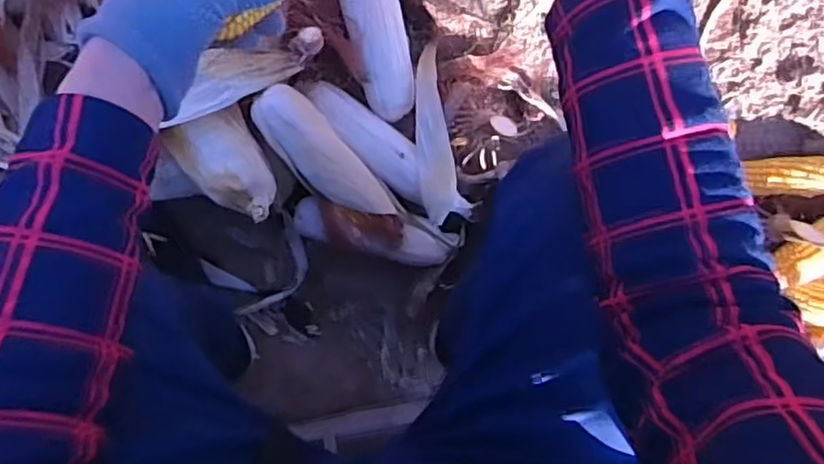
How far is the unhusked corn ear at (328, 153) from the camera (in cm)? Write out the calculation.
Edges: (268, 88), (382, 215)
Actual size ≈ 17.4 cm
Size in the image = sqrt((382 - 268)^2 + (215 - 88)^2) = 171 px
Focal length ≈ 650 px
Depth = focal length * actual size / size in the image = 650 * 17.4 / 171 = 66.1 cm
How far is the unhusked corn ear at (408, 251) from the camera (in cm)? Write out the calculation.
Edges: (295, 208), (456, 249)
Actual size ≈ 18.3 cm
Size in the image = sqrt((456 - 295)^2 + (249 - 208)^2) = 166 px
Depth = focal length * actual size / size in the image = 650 * 18.3 / 166 = 71.7 cm
